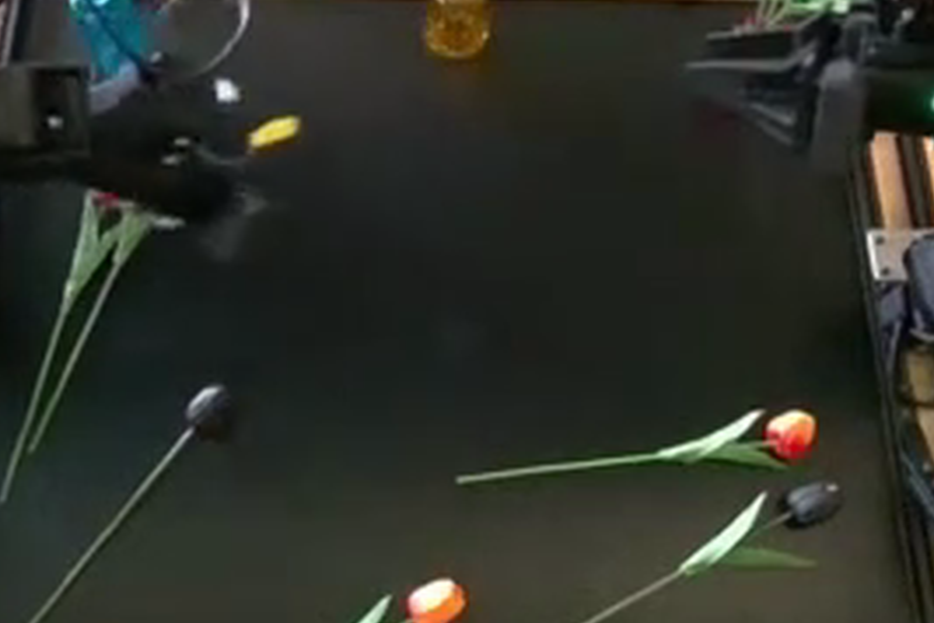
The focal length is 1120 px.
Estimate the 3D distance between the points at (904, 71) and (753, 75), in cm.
7.7
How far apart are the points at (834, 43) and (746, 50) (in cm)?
5.0
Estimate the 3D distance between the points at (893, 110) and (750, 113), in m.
0.075
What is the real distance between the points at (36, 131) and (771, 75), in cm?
46.5
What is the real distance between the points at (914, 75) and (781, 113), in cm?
7.0
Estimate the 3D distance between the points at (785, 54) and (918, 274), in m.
0.363
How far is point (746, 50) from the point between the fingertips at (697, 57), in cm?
3.6
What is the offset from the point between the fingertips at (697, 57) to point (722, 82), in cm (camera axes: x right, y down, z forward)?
0.4, 1.7, -3.6
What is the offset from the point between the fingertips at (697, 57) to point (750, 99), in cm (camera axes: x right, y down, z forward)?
1.8, 2.7, -4.3
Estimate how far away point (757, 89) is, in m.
0.621
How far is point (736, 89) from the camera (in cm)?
62.7
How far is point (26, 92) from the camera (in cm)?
75.0
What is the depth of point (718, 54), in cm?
68.7
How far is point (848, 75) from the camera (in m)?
0.552
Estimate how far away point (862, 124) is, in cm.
55.2
